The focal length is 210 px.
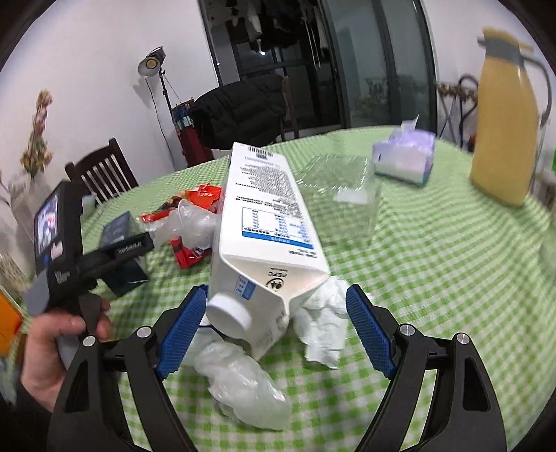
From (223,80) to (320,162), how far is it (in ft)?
11.344

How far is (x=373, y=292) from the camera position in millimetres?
174

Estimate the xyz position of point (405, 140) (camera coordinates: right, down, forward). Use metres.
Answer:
(0.209, -0.146, 0.281)

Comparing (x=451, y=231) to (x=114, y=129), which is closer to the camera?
(x=451, y=231)

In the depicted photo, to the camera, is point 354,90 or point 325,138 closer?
point 325,138

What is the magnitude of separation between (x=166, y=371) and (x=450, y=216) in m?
0.328

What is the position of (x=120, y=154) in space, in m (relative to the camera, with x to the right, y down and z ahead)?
(-0.841, -0.410, 0.882)

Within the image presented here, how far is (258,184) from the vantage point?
7.33 inches

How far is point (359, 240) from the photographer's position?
0.230 meters

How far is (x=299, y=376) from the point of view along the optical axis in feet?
0.433

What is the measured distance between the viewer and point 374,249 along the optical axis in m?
0.214

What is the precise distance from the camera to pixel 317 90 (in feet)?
8.978

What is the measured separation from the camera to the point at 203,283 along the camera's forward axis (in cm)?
23.0

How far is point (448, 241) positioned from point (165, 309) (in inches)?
13.13

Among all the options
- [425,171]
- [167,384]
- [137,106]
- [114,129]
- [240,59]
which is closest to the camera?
[167,384]

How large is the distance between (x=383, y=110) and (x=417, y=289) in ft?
7.503

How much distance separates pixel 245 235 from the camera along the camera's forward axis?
0.428 feet
